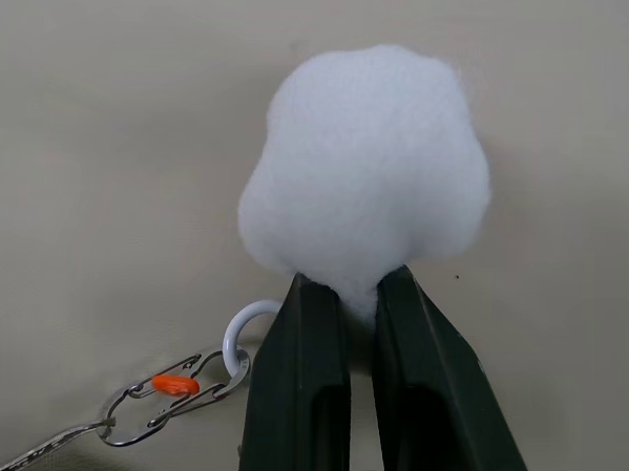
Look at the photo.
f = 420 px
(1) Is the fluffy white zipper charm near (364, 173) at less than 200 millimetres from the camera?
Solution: Yes
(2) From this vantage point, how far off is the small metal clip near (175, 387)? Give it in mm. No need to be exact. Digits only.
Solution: 95
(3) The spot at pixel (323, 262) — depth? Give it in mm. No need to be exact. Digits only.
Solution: 72
